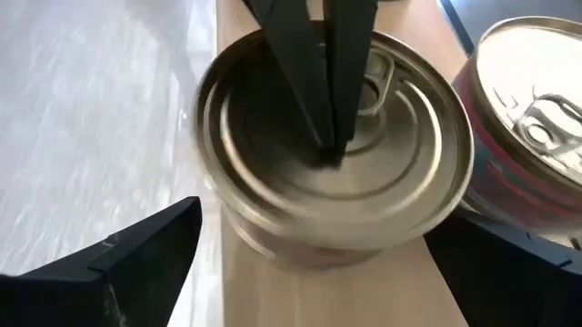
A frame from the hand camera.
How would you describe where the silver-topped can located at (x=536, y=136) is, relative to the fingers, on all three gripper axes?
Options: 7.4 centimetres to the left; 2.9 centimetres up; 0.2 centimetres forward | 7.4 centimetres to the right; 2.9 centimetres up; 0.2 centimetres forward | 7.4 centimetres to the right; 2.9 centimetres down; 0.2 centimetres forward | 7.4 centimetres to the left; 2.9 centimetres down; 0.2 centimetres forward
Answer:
7.4 centimetres to the right; 2.9 centimetres up; 0.2 centimetres forward
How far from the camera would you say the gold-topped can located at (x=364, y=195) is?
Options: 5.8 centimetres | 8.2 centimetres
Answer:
8.2 centimetres
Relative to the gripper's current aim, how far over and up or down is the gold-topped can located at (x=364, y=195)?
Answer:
1.0 centimetres to the right; 1.8 centimetres up
